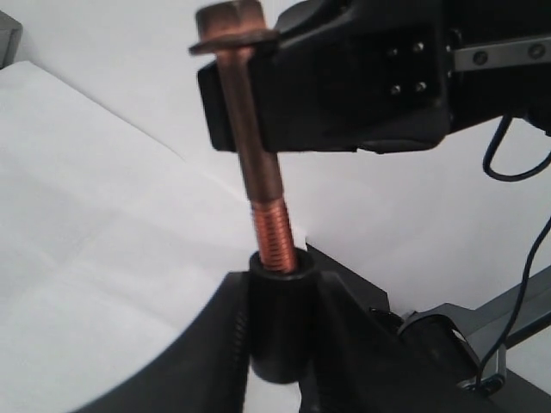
Operator: depth of the copper bolt located at 248,138
Use cm. Tell me briefly.
Robot: Depth: 9.4 cm.
Operator: Say which is nearer to the lens: the surface at 333,237 or the black sleeve located at 280,330. Tell me briefly.
Robot: The black sleeve located at 280,330, it seems.
Operator: Need to know if the surface at 271,342 is further from the camera than the surface at 126,160. Answer yes or no.
Robot: No.
Operator: Along the viewing direction, how far away is the surface at 52,128? Use cm. Tell me briefly.
Robot: About 63.4 cm from the camera.
Operator: I want to know how far the surface at 124,328 is from the camera. Use cm. Tell me briefly.
Robot: 43.4 cm.
Operator: Depth to the surface at 460,282, please. Use cm. Tell me briefly.
Robot: 73.8 cm from the camera.
